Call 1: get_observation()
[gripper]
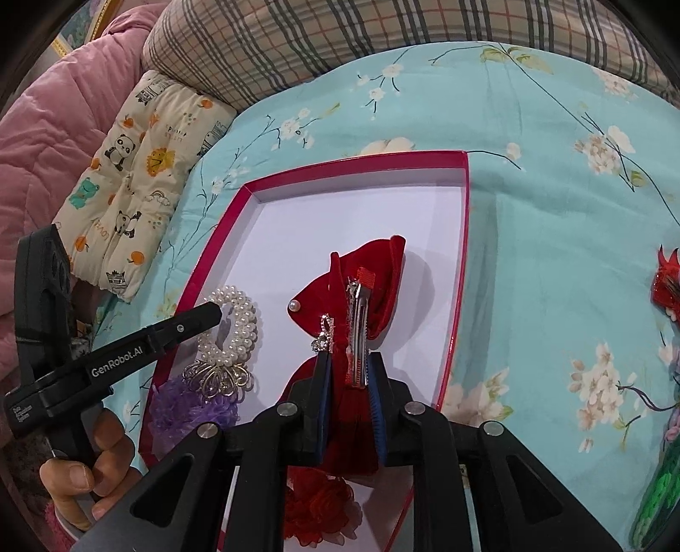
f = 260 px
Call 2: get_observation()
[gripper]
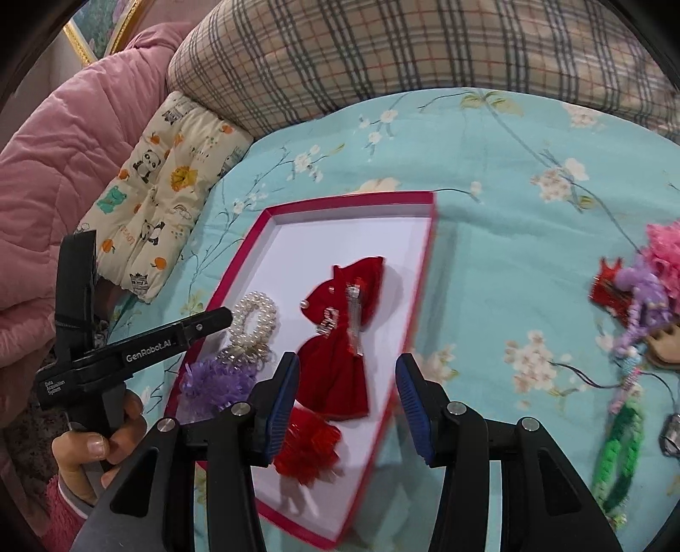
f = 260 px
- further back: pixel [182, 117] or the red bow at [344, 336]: pixel [182, 117]
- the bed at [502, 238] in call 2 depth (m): 0.19
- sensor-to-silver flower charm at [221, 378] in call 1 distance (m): 0.16
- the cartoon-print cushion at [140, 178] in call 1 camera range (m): 0.35
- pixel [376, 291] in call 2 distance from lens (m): 0.20
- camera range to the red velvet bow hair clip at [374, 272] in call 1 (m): 0.14
